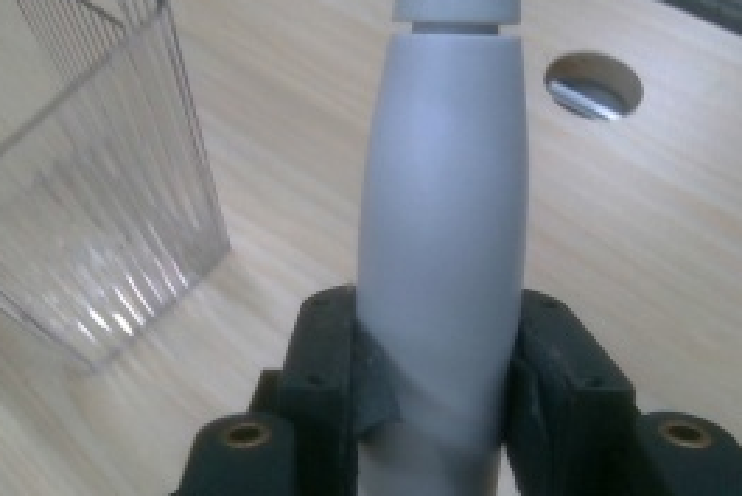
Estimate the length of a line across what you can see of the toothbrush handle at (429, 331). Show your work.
True span: about 2.2 cm
Edge pixels: (365, 328), (513, 337)
Apparent span = sqrt((513 - 365)^2 + (337 - 328)^2) = 148 px
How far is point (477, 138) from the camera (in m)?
0.080
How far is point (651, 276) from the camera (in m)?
0.253
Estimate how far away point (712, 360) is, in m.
0.235
